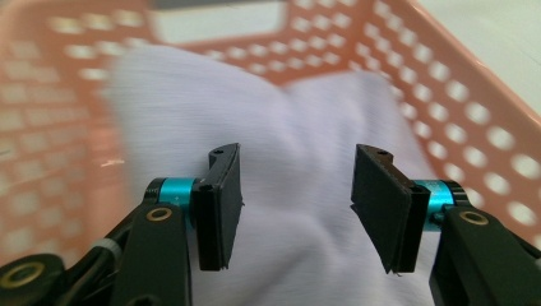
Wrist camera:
Q: Pick the farther one: the spot at (281, 70) or the spot at (82, 185).
A: the spot at (281, 70)
Q: Measure the spot at (15, 137) to the spot at (351, 56), straight line. Measure in mm.
A: around 205 mm
Q: Say the depth of the spot at (351, 56). Measure in mm.
A: around 212 mm
Q: please estimate depth for the spot at (109, 245)
Measure in mm.
A: around 63 mm
Q: Is the spot at (309, 284) nearer the camera than the spot at (230, 42), or is it the reverse?
A: the spot at (309, 284)
Q: Is the spot at (15, 137) more than 70 mm from where the picture was taken? Yes or no?
A: yes
Q: How much is the distance from the spot at (230, 42) to the spot at (309, 284)? Measure in mm.
A: around 153 mm
